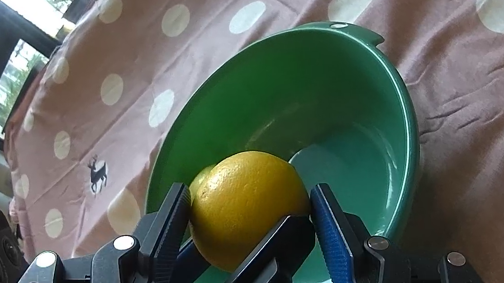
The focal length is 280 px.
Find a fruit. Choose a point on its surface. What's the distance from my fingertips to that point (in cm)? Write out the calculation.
Where the fingertips would meet: pixel (252, 194), depth ≈ 12.9 cm
Fruit: pixel (248, 205), depth ≈ 10.3 cm
Forward = object depth − fingertip depth = 10.3 − 12.9 = -2.6 cm
Right of the fingertips ≈ -0.2 cm
Down from the fingertips ≈ -0.3 cm
Total distance = √(forward² + right² + down²) = √((-2.6)² + (-0.2)² + (-0.3)²) = 2.6 cm
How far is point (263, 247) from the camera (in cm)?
8.6
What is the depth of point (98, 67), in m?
0.555
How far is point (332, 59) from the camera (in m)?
0.186
